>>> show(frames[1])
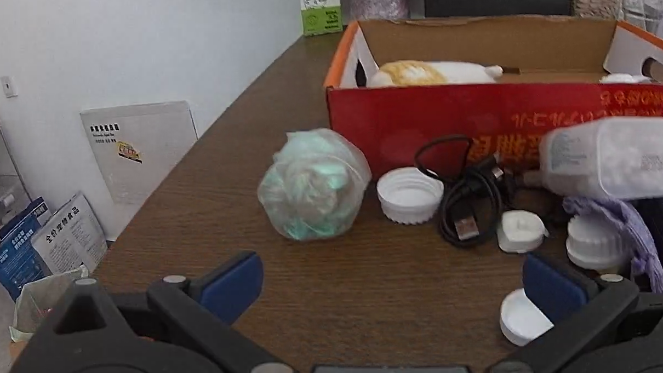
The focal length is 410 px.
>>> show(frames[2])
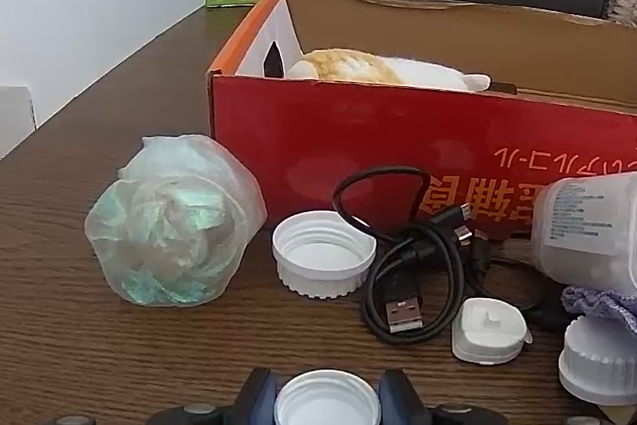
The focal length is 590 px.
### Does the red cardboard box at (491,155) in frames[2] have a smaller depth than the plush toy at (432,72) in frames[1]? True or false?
True.

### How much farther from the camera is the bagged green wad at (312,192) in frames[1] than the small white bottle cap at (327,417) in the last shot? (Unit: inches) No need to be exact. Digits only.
3

